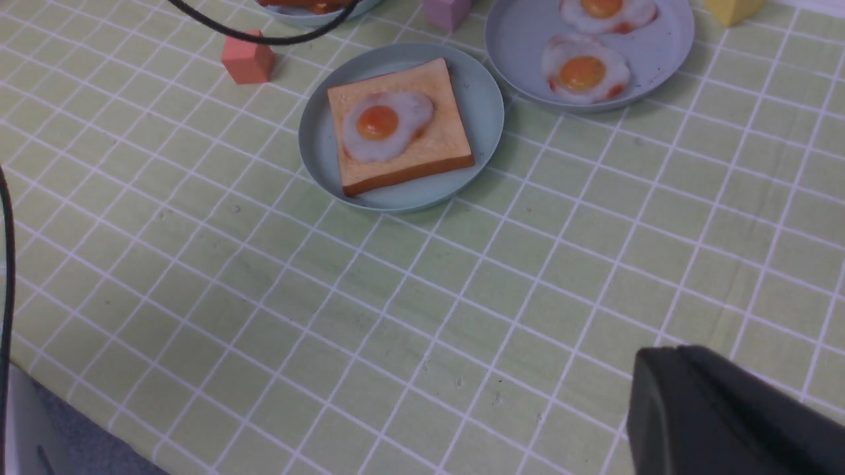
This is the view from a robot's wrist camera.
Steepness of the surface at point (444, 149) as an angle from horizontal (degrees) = 1
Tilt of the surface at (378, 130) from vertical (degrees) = 78
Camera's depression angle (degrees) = 60
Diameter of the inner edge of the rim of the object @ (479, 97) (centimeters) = 17.2
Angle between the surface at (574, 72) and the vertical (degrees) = 81
